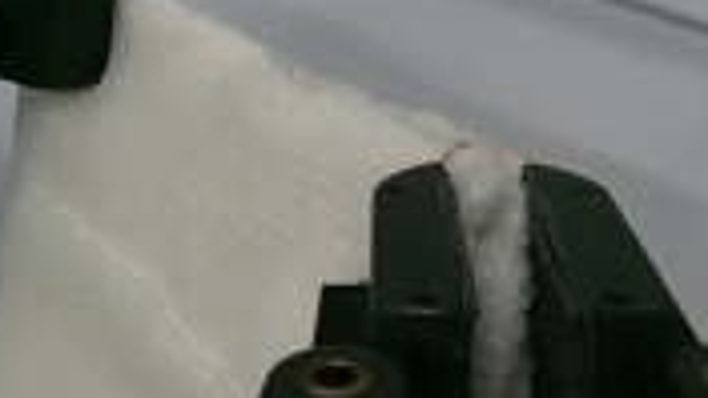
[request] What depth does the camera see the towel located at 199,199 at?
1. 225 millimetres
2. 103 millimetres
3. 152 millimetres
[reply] 3.
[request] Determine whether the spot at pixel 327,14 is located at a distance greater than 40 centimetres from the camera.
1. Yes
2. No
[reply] 2.
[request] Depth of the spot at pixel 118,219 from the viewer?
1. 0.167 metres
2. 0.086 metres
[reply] 1.
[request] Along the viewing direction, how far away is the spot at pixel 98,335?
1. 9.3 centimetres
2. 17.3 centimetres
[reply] 2.
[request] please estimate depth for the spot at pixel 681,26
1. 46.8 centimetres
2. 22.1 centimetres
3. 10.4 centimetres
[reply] 2.
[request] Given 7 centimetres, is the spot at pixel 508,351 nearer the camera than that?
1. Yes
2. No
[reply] 2.
